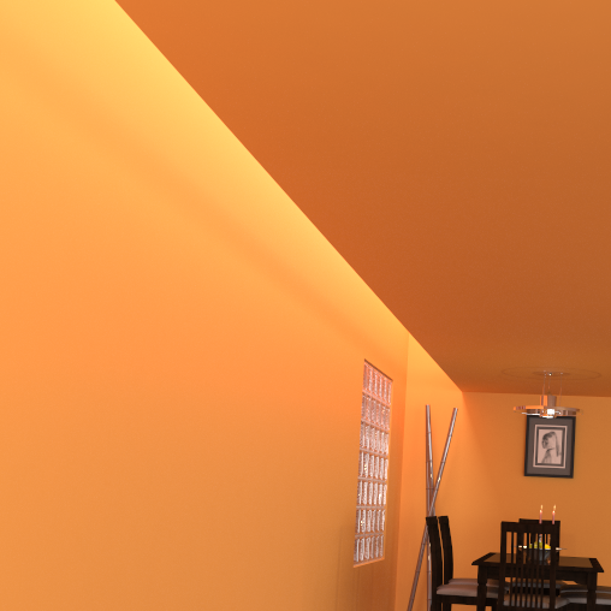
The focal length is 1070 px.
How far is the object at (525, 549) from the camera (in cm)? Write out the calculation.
Edge pixels: (517, 546), (560, 558)
Physical size: about 25.9 cm
Size in the image = sqrt((560 - 517)^2 + (558 - 546)^2) = 45 px
Depth = focal length * physical size / size in the image = 1070 * 25.9 / 45 = 615.8 cm
